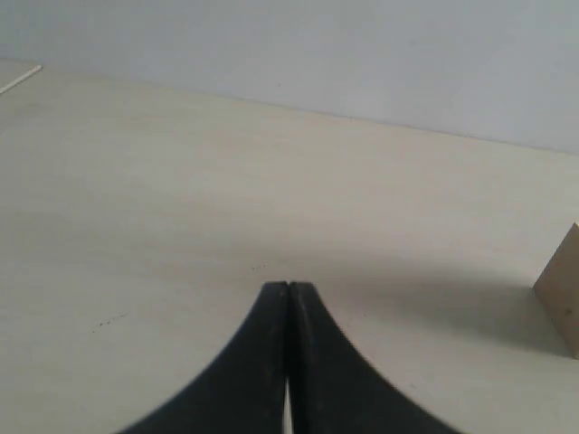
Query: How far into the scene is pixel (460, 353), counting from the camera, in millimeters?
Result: ~338mm
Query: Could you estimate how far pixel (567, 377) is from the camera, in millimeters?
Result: ~335mm
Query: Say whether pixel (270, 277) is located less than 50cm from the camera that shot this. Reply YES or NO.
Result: YES
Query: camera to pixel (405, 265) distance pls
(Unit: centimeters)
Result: ~41.1cm
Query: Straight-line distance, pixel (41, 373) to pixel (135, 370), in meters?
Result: ~0.055m
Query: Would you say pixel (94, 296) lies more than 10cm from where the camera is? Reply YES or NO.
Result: YES
